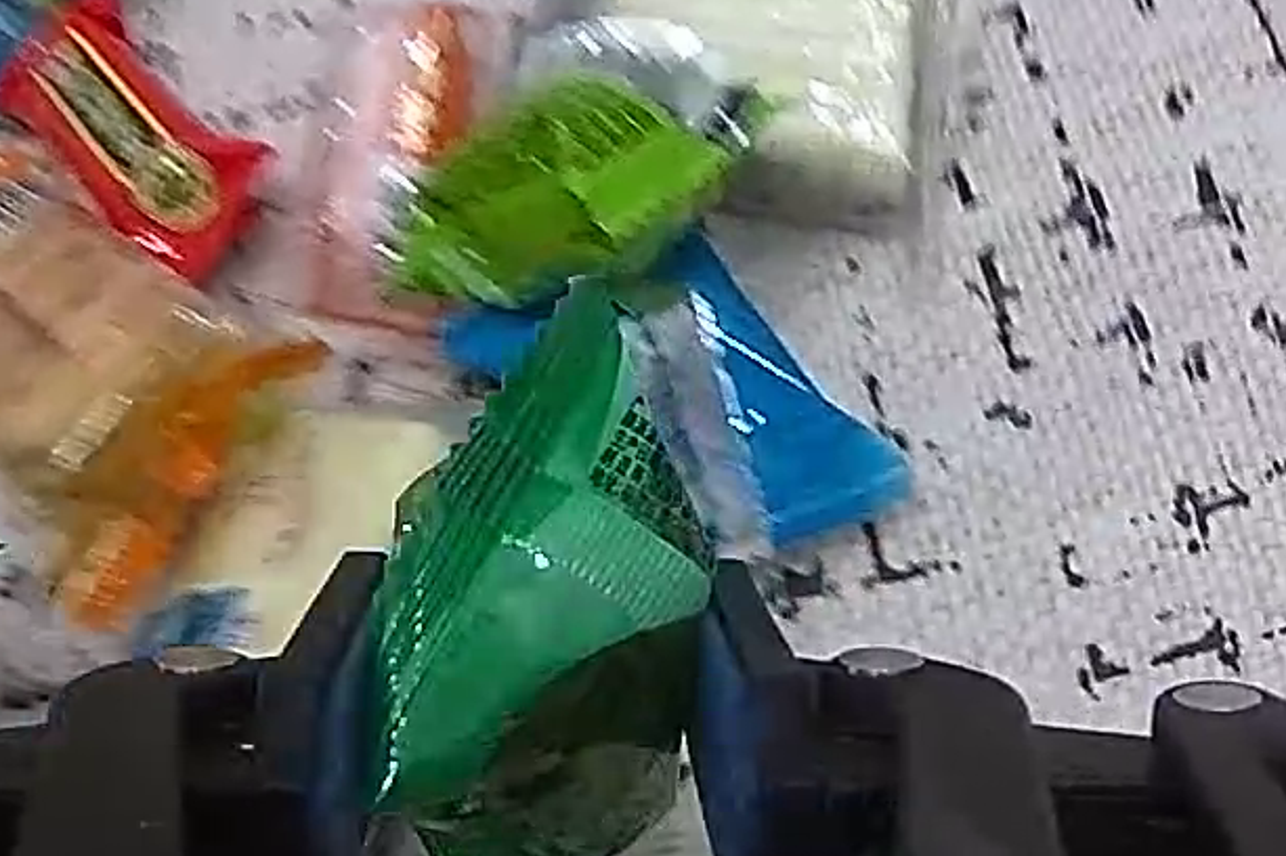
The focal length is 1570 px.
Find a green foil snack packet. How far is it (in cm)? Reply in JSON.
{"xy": [588, 170], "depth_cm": 21.3}
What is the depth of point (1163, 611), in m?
0.20
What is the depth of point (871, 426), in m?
0.21
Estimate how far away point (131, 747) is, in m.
0.08
